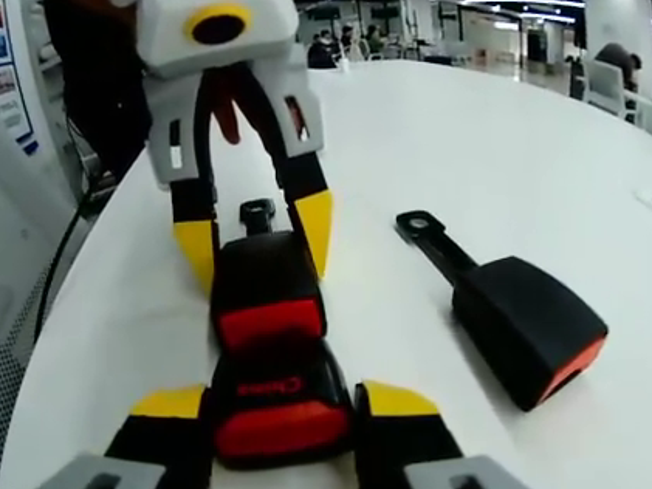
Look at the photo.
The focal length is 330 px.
Input: From the camera's point of view, is the surface at 293,211 or the surface at 535,231 farther away?
Output: The surface at 535,231.
Input: What's the distance to the surface at 497,30 from the camera position? No need to be exact.
Output: 175 inches.
Input: What's the depth to the surface at 490,423? No need to be exact.
Output: 4 inches.
Input: Report the depth value at the surface at 64,454. No need to be exact.
Output: 4 inches.
Input: Estimate the distance between the camera and the surface at 177,321. No need to be exact.
Output: 7 inches.
Input: What is the distance between the camera and the surface at 34,246? No need to be exact.
Output: 8 inches.
